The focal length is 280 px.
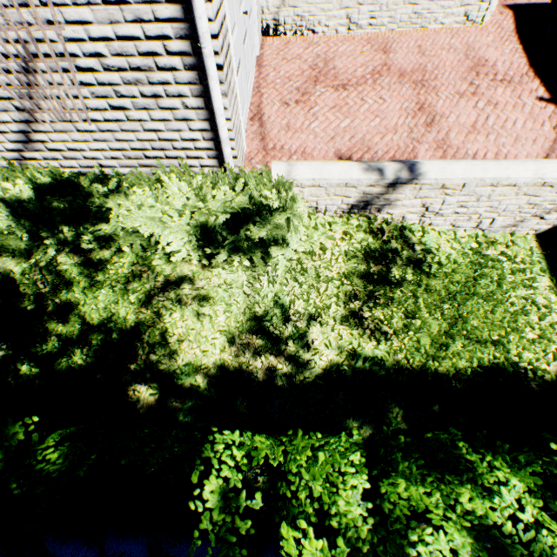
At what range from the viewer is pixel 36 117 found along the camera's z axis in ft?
9.87

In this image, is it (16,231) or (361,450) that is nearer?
(361,450)

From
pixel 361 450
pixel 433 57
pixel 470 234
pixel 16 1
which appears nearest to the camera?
pixel 361 450

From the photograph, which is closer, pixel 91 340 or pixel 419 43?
pixel 91 340

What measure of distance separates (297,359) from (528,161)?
3.84m

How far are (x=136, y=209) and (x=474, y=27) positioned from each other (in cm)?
813

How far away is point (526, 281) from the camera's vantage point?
4.02 metres

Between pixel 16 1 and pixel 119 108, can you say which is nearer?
pixel 16 1

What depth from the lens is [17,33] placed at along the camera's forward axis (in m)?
2.40

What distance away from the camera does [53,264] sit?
11.9 ft

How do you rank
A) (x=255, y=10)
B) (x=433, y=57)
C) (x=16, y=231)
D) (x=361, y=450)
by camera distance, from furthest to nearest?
(x=433, y=57) → (x=255, y=10) → (x=16, y=231) → (x=361, y=450)

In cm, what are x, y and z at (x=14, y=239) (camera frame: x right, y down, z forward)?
(-331, -49, 349)

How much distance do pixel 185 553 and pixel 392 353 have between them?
3.08 m

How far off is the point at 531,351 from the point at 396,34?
697 cm

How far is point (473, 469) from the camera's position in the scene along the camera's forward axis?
71.4 inches

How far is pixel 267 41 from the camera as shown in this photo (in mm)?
6406

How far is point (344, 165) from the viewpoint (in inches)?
139

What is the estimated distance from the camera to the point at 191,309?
352 cm

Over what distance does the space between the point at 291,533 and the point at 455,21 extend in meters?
9.14

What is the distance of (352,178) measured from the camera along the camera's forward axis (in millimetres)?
3525

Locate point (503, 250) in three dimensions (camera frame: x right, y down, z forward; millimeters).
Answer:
(3364, -423, 4164)

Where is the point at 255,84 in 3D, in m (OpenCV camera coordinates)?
(-0.47, -3.94, 5.66)

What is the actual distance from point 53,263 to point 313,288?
335 cm
